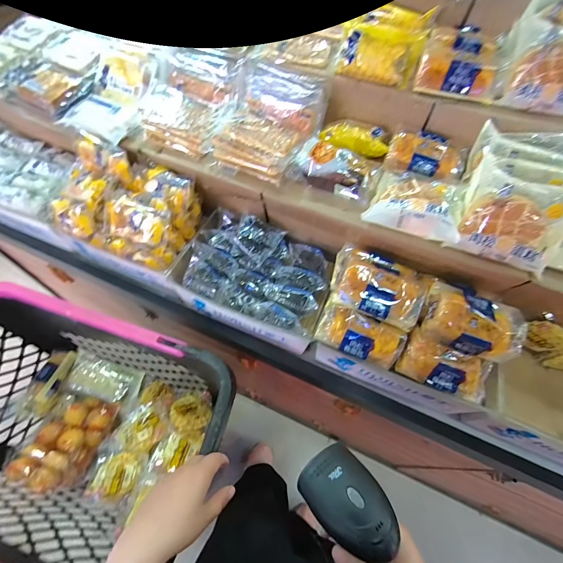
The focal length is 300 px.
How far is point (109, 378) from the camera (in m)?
0.74
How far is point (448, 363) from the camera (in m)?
0.45
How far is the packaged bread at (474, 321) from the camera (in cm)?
46.9
